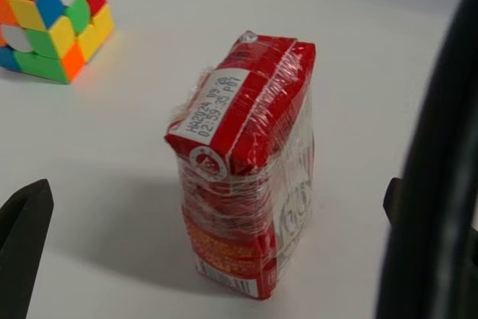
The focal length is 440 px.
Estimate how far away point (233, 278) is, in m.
0.170
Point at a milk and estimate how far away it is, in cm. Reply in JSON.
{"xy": [249, 169], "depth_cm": 11.5}
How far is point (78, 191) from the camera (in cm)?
22.3
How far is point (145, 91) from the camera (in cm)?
25.5
